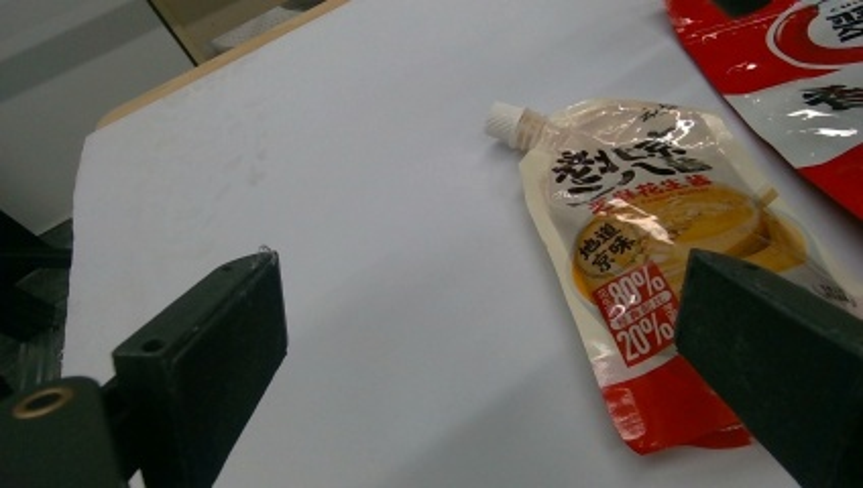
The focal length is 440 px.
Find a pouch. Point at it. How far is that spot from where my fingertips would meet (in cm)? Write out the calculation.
Where the fingertips would meet: pixel (469, 273), depth ~ 11.4 cm
Pouch: pixel (629, 253), depth ~ 15.4 cm
Forward = object depth - fingertip depth = 15.4 - 11.4 = 4.0 cm
Right of the fingertips ~ 6.0 cm
Down from the fingertips ~ -0.4 cm
Distance = sqrt(forward**2 + right**2 + down**2) = sqrt(4.0**2 + 6.0**2 + (-0.4)**2) = 7.2 cm
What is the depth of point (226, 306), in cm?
7.3
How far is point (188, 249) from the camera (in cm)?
24.5
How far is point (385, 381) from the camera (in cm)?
16.7
